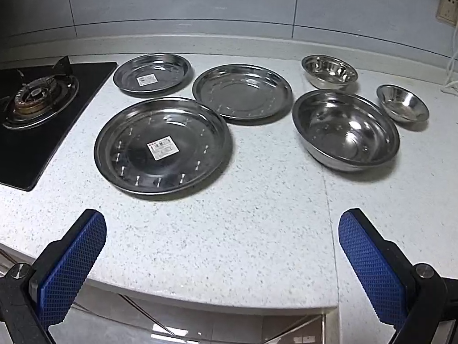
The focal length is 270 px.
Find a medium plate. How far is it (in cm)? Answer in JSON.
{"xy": [242, 94], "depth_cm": 51.2}
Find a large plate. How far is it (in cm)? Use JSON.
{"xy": [163, 147], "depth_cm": 40.6}
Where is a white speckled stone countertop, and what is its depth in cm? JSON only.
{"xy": [263, 234], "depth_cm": 29.9}
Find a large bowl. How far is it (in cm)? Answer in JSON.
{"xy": [346, 129], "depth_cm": 43.2}
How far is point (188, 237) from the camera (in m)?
0.297
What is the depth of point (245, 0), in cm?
56.1
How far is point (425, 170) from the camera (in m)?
0.363
